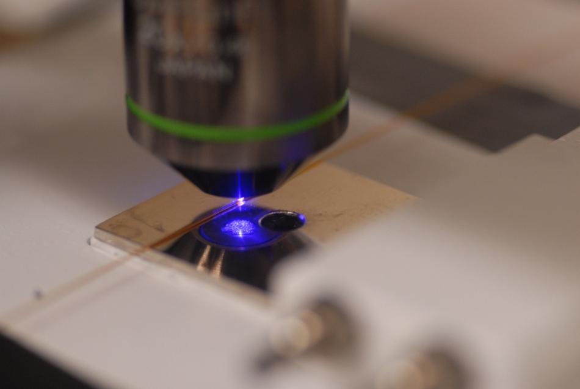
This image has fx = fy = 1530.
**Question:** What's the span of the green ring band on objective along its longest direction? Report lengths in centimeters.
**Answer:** 2.6 cm

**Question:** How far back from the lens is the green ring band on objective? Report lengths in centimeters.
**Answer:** 18.7 cm

